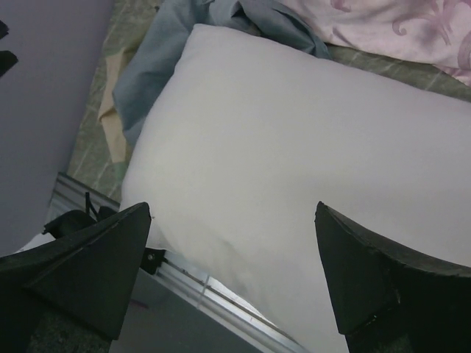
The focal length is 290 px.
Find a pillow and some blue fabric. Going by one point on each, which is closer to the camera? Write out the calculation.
Pillow: pixel (262, 130), depth ≈ 27.1 cm
Blue fabric: pixel (267, 18), depth ≈ 41.1 cm
Depths: 27.1 < 41.1
Closer to the camera: pillow
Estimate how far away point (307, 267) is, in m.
0.234
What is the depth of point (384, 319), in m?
0.077
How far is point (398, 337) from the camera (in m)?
0.072
